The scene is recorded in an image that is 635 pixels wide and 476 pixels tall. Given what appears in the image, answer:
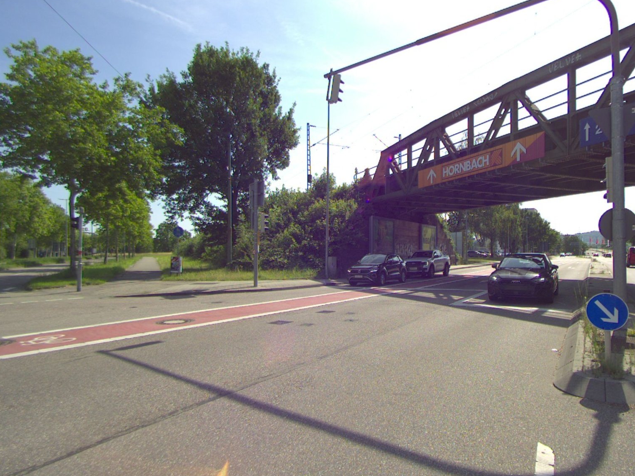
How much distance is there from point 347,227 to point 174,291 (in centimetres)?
1333

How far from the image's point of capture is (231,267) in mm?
25901

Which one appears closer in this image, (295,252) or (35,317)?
(35,317)

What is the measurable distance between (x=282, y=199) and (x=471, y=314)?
1180 inches

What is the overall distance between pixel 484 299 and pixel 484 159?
9970mm

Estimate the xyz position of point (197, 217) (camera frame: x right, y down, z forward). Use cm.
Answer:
(-1037, -167, 3653)

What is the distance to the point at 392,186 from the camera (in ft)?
97.0

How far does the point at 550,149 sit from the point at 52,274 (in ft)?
81.2

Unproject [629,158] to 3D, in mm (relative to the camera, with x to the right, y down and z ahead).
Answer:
(13451, -3301, 17029)

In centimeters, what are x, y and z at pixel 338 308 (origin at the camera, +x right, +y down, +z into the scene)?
(54, 172, 1039)

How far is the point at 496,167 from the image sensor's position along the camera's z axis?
748 inches

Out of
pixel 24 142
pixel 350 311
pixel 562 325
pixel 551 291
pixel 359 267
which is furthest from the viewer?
pixel 24 142

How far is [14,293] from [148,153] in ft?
33.2

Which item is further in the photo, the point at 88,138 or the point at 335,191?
the point at 335,191

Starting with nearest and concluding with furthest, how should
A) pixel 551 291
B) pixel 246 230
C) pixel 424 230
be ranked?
pixel 551 291 → pixel 246 230 → pixel 424 230

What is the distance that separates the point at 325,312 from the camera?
1002cm

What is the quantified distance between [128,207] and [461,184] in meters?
32.5

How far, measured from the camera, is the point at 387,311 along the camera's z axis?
31.7ft

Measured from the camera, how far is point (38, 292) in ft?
53.1

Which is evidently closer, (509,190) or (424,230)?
(509,190)

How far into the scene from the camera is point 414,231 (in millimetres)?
36802

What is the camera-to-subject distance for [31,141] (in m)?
21.9

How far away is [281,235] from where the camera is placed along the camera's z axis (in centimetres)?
2795
